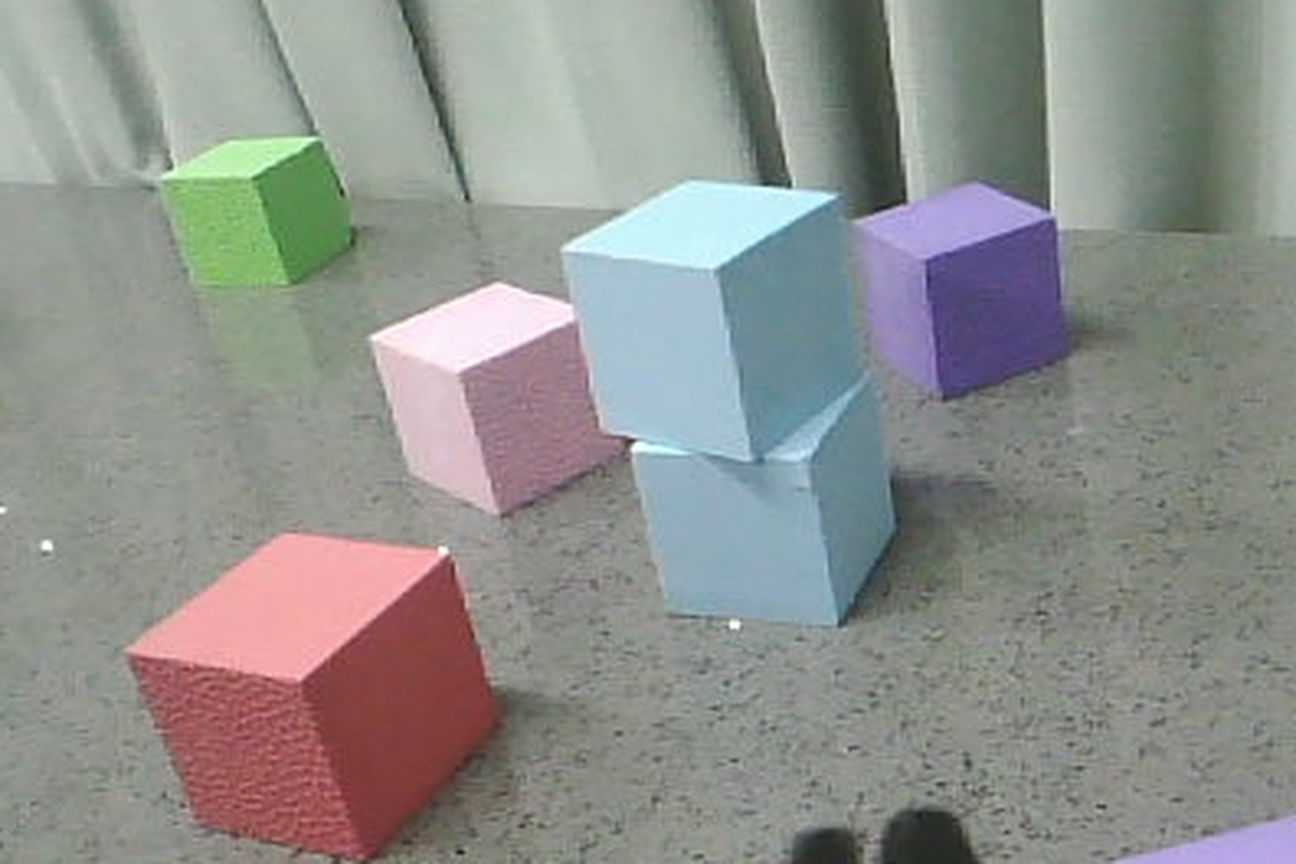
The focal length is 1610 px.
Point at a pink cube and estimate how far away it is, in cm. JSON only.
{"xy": [486, 378], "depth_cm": 56.9}
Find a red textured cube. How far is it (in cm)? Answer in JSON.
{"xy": [319, 688], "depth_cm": 40.7}
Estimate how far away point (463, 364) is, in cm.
56.4
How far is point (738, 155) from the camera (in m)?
0.849
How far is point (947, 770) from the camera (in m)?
0.434
